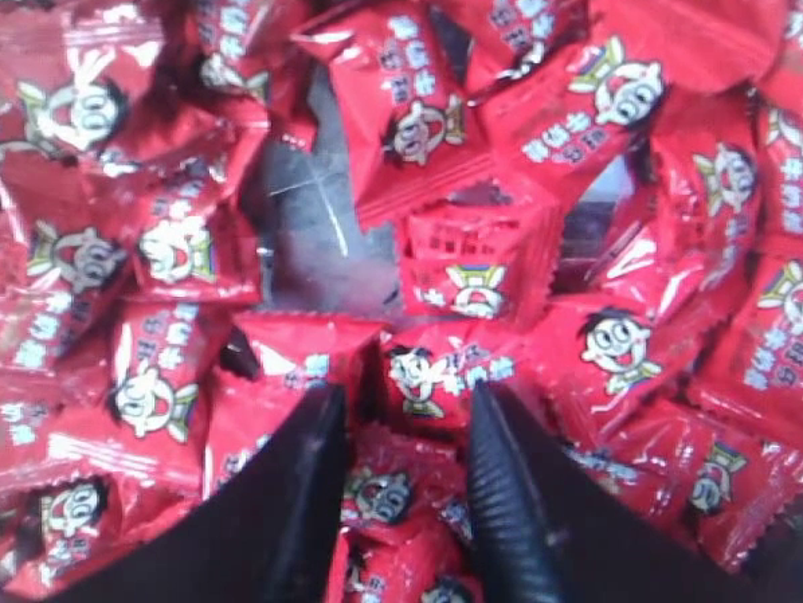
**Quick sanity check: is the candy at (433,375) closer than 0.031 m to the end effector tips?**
Yes

